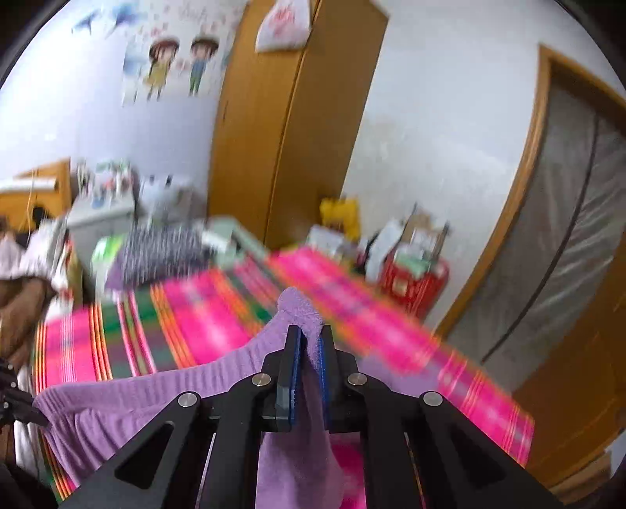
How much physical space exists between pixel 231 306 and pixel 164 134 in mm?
1516

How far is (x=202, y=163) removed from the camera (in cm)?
156.2

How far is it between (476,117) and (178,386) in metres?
1.435

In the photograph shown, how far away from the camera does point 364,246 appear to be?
1.490 metres

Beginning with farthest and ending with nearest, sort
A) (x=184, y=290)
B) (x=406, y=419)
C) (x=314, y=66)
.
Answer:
(x=314, y=66) → (x=184, y=290) → (x=406, y=419)

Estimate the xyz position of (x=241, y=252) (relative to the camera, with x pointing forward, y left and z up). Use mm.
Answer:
(815, 249, 57)

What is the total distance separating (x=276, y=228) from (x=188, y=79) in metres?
1.247

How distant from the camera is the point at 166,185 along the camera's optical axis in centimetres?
126.0

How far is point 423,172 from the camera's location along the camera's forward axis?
1.119 metres

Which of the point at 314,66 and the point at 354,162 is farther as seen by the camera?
the point at 354,162

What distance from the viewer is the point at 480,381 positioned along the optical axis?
386 millimetres

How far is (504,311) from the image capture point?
1.155 meters

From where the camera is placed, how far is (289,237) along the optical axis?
1.437 m

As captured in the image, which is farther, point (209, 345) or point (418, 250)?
point (418, 250)

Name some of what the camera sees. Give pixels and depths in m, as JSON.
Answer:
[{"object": "sweater", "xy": [155, 394], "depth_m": 0.206}, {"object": "red basket", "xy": [407, 277], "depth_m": 1.048}, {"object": "folded grey speckled garment", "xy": [164, 248], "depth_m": 0.605}, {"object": "wooden wardrobe", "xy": [281, 117], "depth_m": 0.951}]

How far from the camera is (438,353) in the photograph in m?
0.439

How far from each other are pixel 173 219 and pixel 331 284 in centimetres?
133.2

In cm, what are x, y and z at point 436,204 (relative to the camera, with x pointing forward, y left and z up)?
(111.7, -65.1, 33.8)
